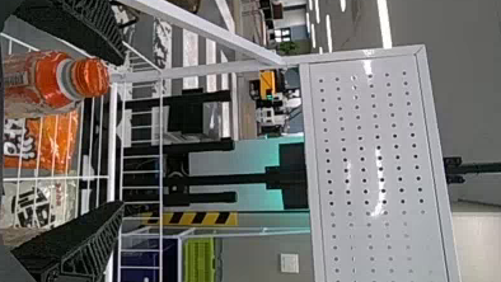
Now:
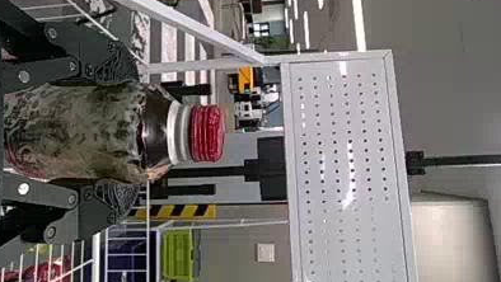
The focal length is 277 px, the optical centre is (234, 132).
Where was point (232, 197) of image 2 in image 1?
[253, 205]
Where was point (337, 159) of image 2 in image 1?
[364, 167]
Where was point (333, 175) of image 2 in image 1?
[360, 185]
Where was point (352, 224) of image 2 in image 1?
[383, 239]
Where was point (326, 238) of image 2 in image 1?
[353, 255]
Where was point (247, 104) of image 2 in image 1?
[269, 110]
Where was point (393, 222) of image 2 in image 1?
[431, 239]
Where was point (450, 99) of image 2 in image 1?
[490, 101]
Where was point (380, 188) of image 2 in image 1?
[416, 200]
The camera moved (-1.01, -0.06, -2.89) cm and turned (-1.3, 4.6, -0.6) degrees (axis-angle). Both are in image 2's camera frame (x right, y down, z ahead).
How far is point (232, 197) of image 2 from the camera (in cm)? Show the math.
Match in image 1: (253, 205)
Lens distortion: small
With the camera's turn undone = (253, 205) rotated by (1.3, -4.6, 0.6) degrees = (230, 198)
Parallax in x = 230 - 232 = -2 px, too small to triangulate
Depth ~ 214.6 cm
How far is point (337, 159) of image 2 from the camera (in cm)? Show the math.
Match in image 1: (364, 167)
Lens distortion: small
With the camera's turn undone = (364, 167) rotated by (1.3, -4.6, 0.6) degrees = (337, 161)
Parallax in y = 161 - 159 = 2 px, too small to triangulate
Depth ~ 45.5 cm
